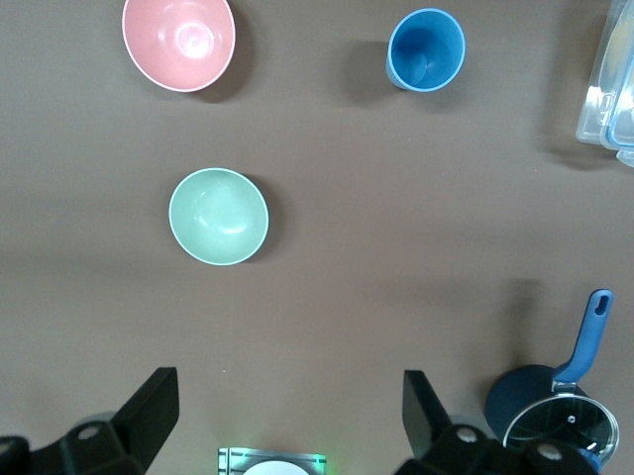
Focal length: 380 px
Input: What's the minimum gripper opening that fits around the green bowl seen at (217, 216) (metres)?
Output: 0.140 m
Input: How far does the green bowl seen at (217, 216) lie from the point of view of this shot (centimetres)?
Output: 57.1 cm
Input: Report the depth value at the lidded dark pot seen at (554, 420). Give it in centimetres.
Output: 57.6 cm
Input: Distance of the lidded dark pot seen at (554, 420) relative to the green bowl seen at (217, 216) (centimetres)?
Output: 59.5 cm
